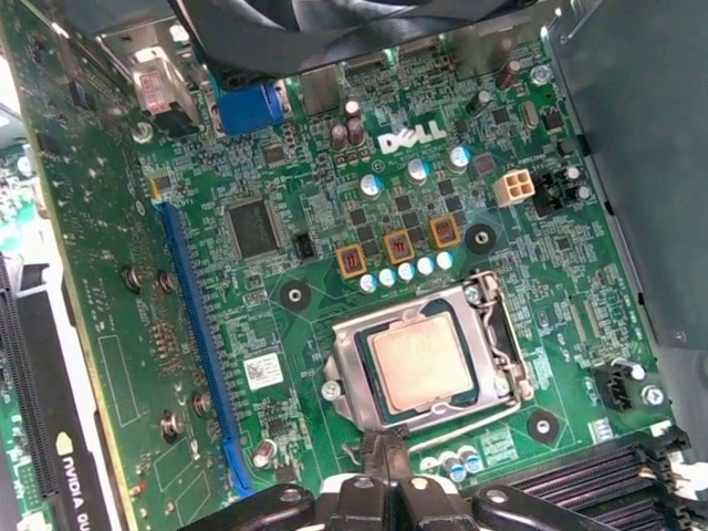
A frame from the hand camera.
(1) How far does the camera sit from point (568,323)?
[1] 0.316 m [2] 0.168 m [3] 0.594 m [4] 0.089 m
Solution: 2
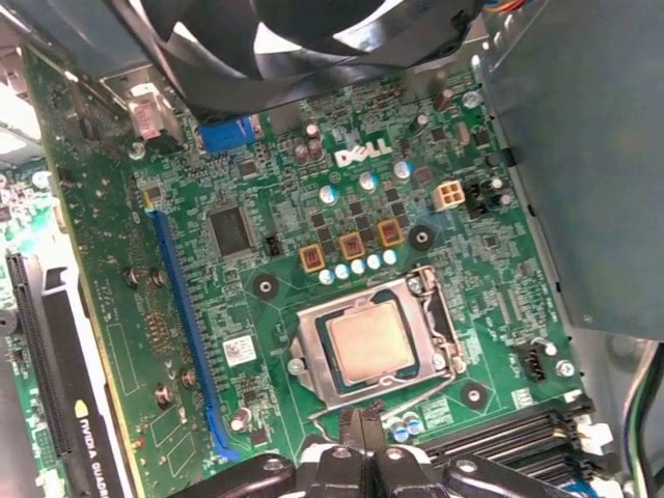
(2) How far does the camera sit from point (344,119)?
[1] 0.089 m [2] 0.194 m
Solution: 2
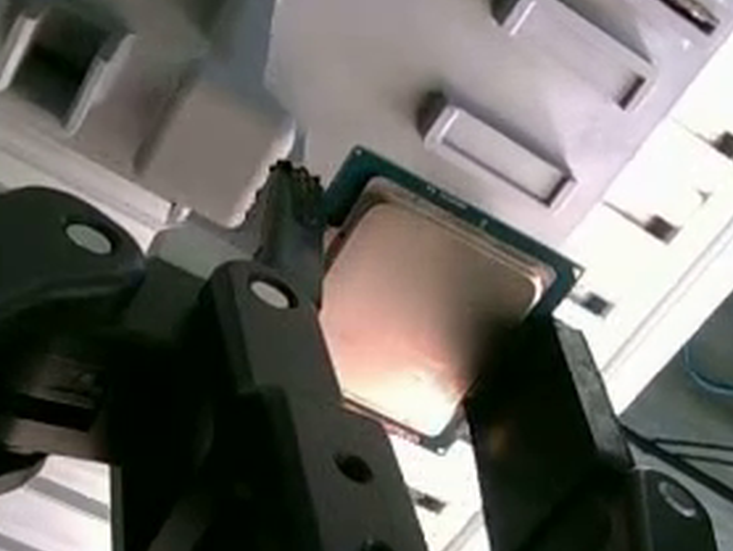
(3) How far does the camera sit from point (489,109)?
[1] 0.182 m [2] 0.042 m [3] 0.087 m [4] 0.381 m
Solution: 4
